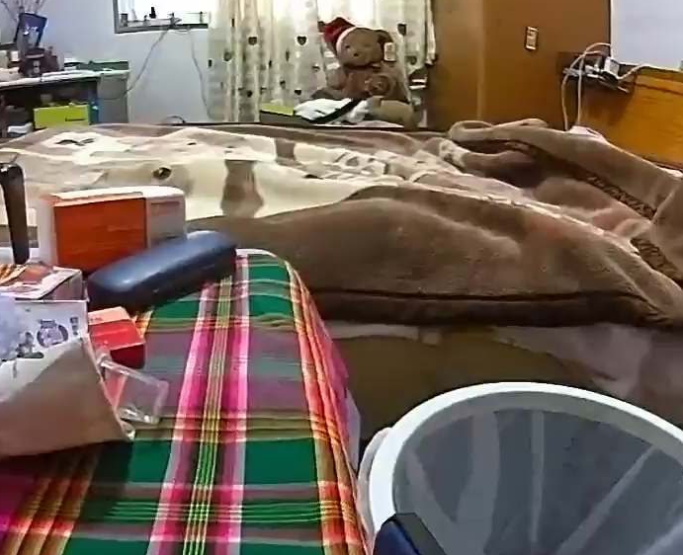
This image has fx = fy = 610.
Query: The spot at pixel (333,1) closer than the spot at pixel (487,535)? Return JSON.
Result: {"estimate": false}
Query: The spot at pixel (80,284) closer than the spot at pixel (47,492)? Return JSON.
Result: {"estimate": false}
Query: The spot at pixel (3,328) closer than the spot at pixel (477,104)? Return JSON.
Result: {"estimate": true}
